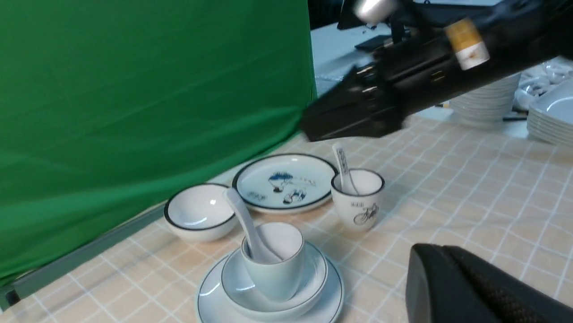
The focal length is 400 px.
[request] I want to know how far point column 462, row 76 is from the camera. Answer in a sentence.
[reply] The camera is 32.6 centimetres from point column 462, row 76.
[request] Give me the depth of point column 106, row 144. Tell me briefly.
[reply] 62.5 centimetres or so.
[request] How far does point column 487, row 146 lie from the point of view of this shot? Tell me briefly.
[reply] 80.6 centimetres, roughly.
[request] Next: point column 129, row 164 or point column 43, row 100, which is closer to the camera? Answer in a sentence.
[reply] Point column 43, row 100 is in front.
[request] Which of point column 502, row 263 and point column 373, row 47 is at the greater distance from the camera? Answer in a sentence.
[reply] It's point column 373, row 47.
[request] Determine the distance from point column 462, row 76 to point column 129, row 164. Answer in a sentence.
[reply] My estimate is 52.4 centimetres.
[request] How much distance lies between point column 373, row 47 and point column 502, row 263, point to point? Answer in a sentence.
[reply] I'd say 114.7 centimetres.
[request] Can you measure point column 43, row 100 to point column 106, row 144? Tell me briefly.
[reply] Roughly 10.7 centimetres.
